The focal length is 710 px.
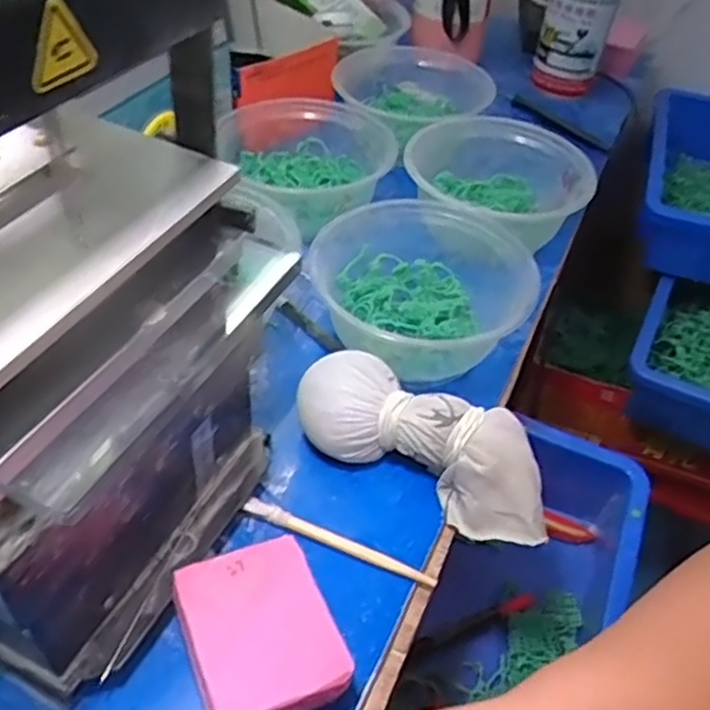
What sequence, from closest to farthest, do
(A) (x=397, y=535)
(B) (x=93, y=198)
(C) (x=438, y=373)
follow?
1. (B) (x=93, y=198)
2. (A) (x=397, y=535)
3. (C) (x=438, y=373)

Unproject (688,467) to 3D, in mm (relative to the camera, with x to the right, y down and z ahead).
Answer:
(341, 115, 725)

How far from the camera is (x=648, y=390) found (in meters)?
0.620

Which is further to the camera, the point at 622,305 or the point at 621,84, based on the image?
the point at 622,305

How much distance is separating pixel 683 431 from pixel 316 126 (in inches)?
16.52

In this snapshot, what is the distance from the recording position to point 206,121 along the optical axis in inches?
10.17

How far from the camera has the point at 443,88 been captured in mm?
661

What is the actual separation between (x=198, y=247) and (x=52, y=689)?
0.625ft

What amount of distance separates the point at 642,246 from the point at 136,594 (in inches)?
22.92

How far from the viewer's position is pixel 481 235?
0.464 metres

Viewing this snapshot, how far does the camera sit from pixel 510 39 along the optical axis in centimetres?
75.2

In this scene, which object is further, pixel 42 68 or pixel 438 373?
pixel 438 373

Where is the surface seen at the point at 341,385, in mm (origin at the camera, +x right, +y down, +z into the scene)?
(-7, 16, 373)

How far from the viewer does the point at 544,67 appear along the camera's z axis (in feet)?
2.338

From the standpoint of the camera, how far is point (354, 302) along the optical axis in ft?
1.502

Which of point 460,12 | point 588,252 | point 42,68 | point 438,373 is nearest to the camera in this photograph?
point 42,68

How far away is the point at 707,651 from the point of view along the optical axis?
28.8cm

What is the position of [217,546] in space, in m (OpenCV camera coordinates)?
(-0.068, 0.096, 0.354)

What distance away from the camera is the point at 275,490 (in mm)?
378

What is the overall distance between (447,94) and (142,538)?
51.1cm

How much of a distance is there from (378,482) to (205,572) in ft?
0.361

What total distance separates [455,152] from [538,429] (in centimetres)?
23.1

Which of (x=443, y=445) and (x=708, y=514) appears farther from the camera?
(x=708, y=514)
